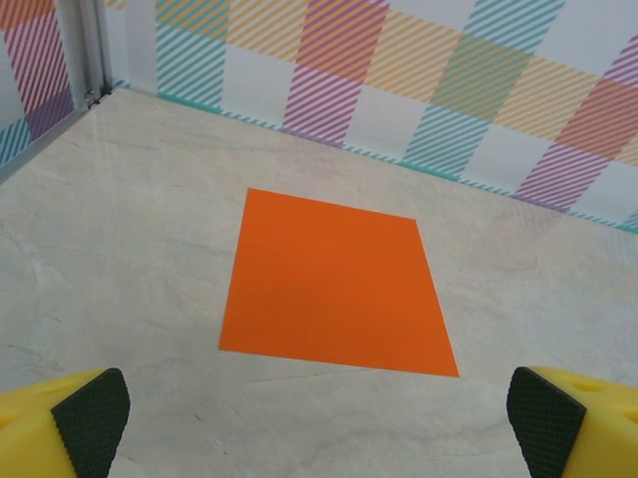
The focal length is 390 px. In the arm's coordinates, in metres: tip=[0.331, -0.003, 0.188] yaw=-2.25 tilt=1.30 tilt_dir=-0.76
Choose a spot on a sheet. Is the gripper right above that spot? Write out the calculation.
Sheet: pixel (335, 284)
Going straight down, the gripper lands: below the picture
Error right in the picture ≈ 0.065 m
Error up in the picture ≈ 0.187 m
Picture right, in the arm's axes = (cos(yaw), sin(yaw)) = (cos(-2.25), sin(-2.25)) = (-0.628, -0.778)
Picture up, in the arm's axes = (-sin(yaw), cos(yaw)) = (0.778, -0.628)
Move = error right · picture right + error up · picture up = 0.065 · (-0.628, -0.778) + 0.187 · (0.778, -0.628) = (0.105, -0.168) m
Target = tip + move = (0.331, -0.003) + (0.105, -0.168) = (0.436, -0.171) m
Distance to move = √(0.105² + (-0.168)²) = 0.198 m
Lined up (within 0.02 m)? 0.198 ≥ 0.02, so no
